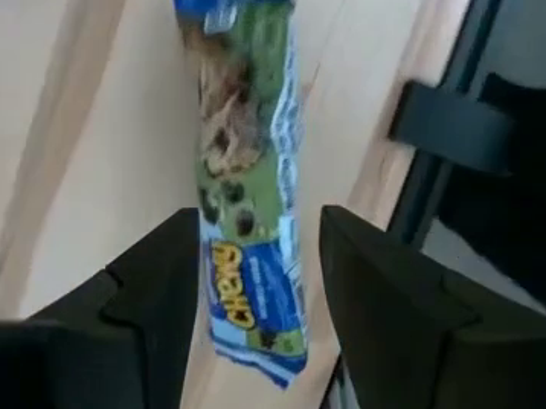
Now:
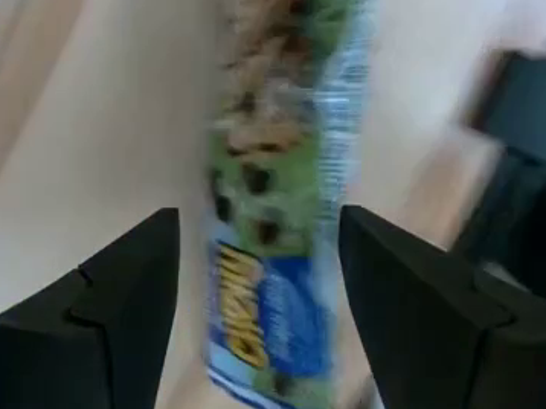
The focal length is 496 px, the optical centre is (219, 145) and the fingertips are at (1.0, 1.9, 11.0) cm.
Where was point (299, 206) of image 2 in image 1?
[265, 207]
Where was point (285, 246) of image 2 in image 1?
[258, 236]
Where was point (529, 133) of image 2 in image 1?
[432, 139]
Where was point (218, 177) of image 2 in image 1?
[205, 194]
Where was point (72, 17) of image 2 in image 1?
[95, 90]
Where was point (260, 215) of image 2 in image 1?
[236, 216]
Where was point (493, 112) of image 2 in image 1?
[398, 126]
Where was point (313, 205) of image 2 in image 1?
[275, 205]
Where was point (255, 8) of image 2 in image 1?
[215, 78]
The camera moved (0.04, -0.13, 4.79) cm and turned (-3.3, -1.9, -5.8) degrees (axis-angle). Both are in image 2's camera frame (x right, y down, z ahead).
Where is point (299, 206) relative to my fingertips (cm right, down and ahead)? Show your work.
Same point in image 1: (265, 207)
Lens distortion: small
Without the rotation = (265, 207) rotated by (3.3, 1.9, 5.8) degrees = (276, 184)
Parallax in x = 276 - 299 = -23 px
Pixels from centre = 276 - 219 = 57 px
Depth = (focal length * move right - pixels from centre * move ahead) / parallax = (496 * 0.04 - 57 * 4.79) / (-23) = (19.84 - 273.03) / (-23) = -253.19 / (-23) = 11.0 cm
Right of the camera = (x - centre x) * depth / focal length = (299 - 219) * 11.0 / 496 = 1.8 cm
Down from the camera = (y - centre y) * depth / focal length = (206 - 145) * 11.0 / 496 = 1.4 cm
From the fingertips = (right, down, depth) - fingertips = (1.8, 1.4, 11.0) - (1.0, 1.9, 11.0) = (0.8, -0.5, 0.0) cm
Is that point where the fingertips would close? yes
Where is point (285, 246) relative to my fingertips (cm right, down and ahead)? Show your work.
Same point in image 1: (258, 236)
Lens distortion: small
Without the rotation = (258, 236) rotated by (3.3, 1.9, 5.8) degrees = (266, 211)
Parallax in y = 211 - 246 = -35 px
Pixels from centre = 211 - 145 = 66 px
Depth = (focal length * move down - pixels from centre * move ahead) / parallax = (496 * (-0.13) - 66 * 4.79) / (-35) = (-64.48 - 316.14) / (-35) = -380.62 / (-35) = 10.9 cm
Right of the camera = (x - centre x) * depth / focal length = (285 - 219) * 10.9 / 496 = 1.5 cm
Down from the camera = (y - centre y) * depth / focal length = (246 - 145) * 10.9 / 496 = 2.2 cm
From the fingertips = (right, down, depth) - fingertips = (1.5, 2.2, 10.9) - (1.0, 1.9, 11.0) = (0.5, 0.3, -0.1) cm
Is that point where the fingertips would close? yes
